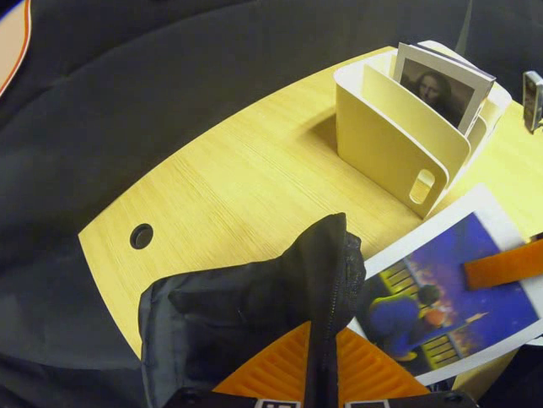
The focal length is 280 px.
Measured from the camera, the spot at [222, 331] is 29.7 cm away.
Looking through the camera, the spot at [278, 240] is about 41.7 cm away.
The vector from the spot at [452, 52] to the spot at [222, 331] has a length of 75.8 cm.
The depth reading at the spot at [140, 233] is 47.2 cm.
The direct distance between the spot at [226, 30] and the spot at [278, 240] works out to 45.0 cm.
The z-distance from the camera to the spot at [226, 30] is 41.0 cm.
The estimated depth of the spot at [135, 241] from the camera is 46.4 cm.
